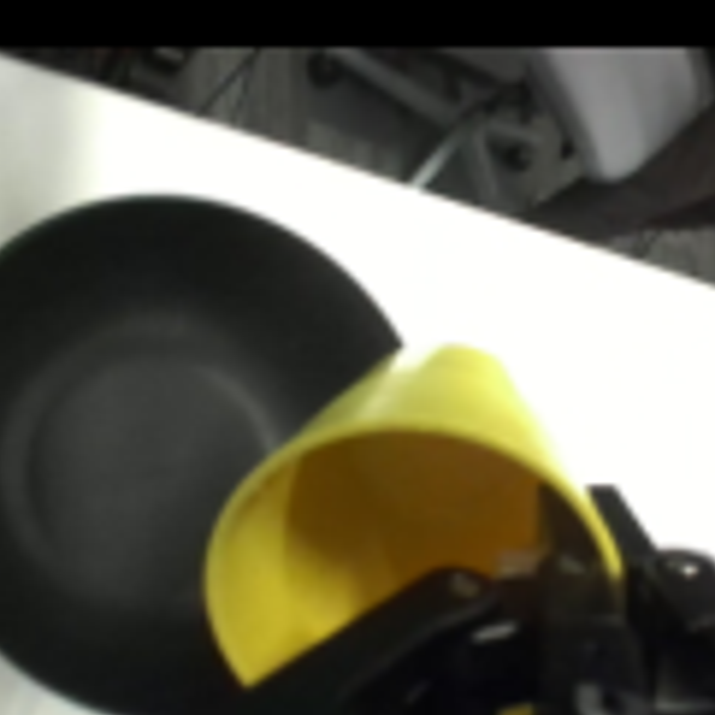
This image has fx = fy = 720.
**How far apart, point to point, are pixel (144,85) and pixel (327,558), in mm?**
1223 millimetres

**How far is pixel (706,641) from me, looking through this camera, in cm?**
8.6 centimetres

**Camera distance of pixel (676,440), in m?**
0.487 metres

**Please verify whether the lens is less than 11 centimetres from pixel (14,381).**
no

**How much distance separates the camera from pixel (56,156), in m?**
0.302 metres

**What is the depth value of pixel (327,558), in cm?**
17.7 centimetres

